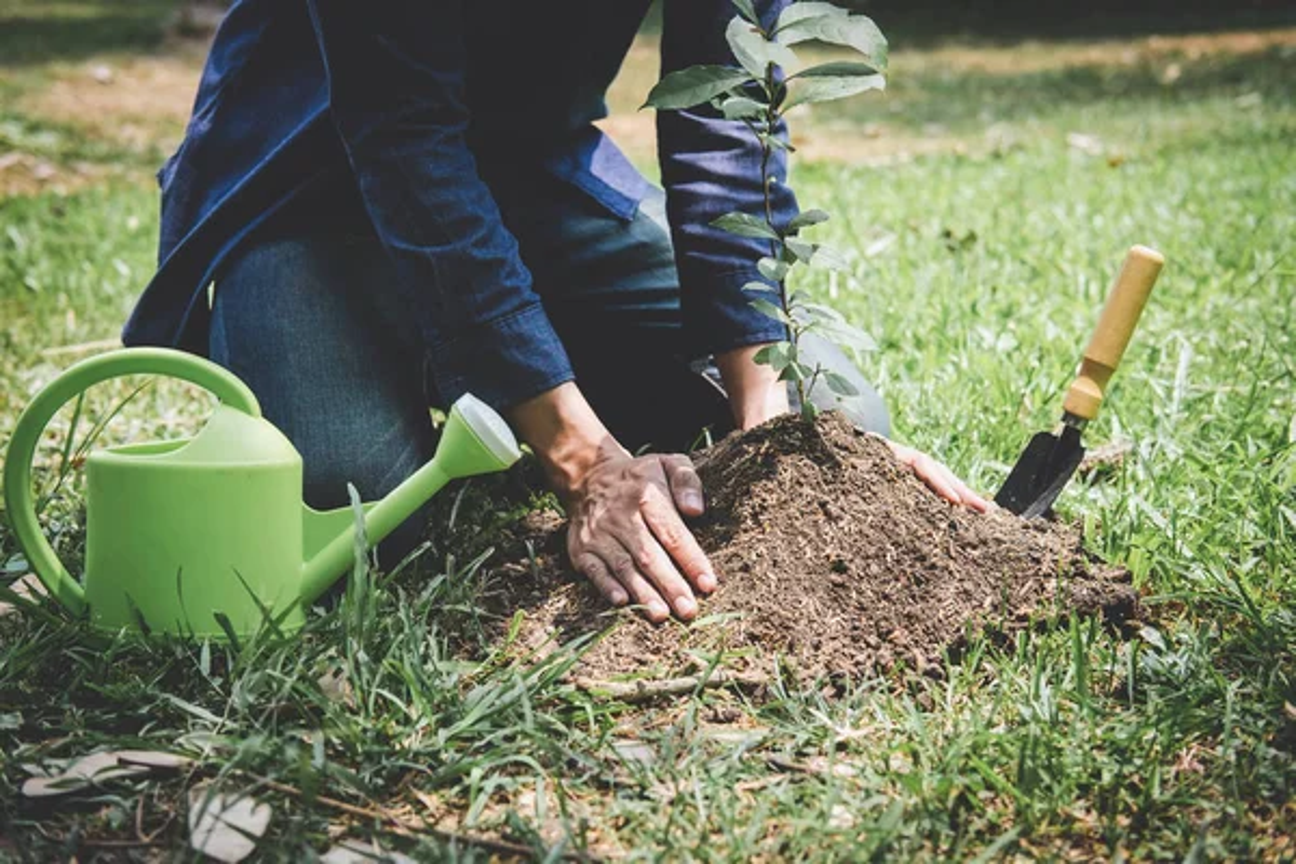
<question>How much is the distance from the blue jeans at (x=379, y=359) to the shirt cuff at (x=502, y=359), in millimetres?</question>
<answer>210mm</answer>
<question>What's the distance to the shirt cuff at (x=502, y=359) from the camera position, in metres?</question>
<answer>1.454m</answer>
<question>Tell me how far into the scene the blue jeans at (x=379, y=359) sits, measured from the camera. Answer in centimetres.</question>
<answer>162.9cm</answer>
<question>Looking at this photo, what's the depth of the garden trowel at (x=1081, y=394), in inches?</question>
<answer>59.8in</answer>
